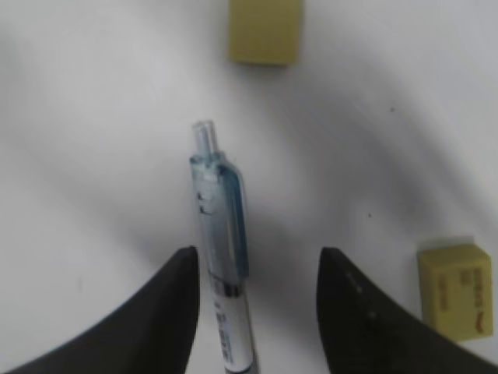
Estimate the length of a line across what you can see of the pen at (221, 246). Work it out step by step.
Real span ≈ 1.5 cm
Endpoints: (206, 249), (245, 243)
Span in the image = √((245 − 206)² + (249 − 243)²) = 39 px
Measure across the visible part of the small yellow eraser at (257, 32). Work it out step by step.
Real span ≈ 2.2 cm
Endpoints: (229, 32), (299, 32)
Span in the image = 299 − 229 = 70 px
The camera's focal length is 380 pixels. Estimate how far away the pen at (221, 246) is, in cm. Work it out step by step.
Distance = focal length × real span ÷ span in the image = 380 × 1.5 ÷ 39 = 14.6 cm
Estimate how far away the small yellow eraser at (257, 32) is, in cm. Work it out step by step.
Distance = focal length × real span ÷ span in the image = 380 × 2.2 ÷ 70 = 11.9 cm
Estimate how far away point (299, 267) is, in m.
0.153
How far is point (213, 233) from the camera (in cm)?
14.4
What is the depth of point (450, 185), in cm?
14.4
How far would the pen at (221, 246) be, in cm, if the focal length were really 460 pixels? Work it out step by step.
Distance = focal length × real span ÷ span in the image = 460 × 1.5 ÷ 39 = 17.7 cm
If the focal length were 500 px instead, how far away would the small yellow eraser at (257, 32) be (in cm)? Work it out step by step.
Distance = focal length × real span ÷ span in the image = 500 × 2.2 ÷ 70 = 15.7 cm
